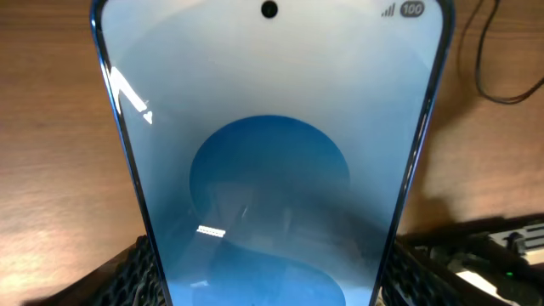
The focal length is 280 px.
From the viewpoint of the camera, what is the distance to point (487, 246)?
0.452 m

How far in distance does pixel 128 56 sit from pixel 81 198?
0.340 m

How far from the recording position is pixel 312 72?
65 millimetres

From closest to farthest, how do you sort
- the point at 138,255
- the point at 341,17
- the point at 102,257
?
the point at 341,17, the point at 138,255, the point at 102,257

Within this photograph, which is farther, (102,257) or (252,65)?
(102,257)

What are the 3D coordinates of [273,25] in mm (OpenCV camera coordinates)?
(0, -28, 61)

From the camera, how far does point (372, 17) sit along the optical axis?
59mm

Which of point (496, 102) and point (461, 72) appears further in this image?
point (496, 102)

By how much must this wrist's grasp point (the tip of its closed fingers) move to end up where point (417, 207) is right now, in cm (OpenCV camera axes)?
(24.3, 5.7, 36.3)

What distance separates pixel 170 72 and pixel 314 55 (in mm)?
34

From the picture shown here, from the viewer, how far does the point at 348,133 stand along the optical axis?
71 mm

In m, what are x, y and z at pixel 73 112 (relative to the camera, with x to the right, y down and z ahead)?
(-0.221, -0.046, 0.304)

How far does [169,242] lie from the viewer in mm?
86

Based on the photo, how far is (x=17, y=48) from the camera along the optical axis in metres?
0.278

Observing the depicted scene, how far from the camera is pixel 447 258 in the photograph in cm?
46.2

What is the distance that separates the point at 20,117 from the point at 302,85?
1.182ft

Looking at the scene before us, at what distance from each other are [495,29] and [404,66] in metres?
0.479

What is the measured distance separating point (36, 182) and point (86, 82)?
13.0 centimetres

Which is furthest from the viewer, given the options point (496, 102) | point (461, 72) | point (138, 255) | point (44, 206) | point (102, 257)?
point (496, 102)

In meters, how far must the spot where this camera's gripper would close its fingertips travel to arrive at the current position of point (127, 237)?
0.330

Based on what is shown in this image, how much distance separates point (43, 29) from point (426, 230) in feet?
1.962

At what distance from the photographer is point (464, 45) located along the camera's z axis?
0.396 metres

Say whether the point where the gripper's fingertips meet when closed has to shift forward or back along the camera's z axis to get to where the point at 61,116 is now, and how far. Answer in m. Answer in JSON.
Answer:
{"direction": "forward", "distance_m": 0.207}

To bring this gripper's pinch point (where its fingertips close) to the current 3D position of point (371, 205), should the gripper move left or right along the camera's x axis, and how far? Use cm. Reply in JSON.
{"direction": "right", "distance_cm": 3.0}

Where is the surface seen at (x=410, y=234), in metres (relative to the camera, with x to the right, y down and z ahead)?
(0.235, 0.138, 0.469)

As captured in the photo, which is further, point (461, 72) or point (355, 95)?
point (461, 72)

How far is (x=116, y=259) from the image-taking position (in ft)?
0.244
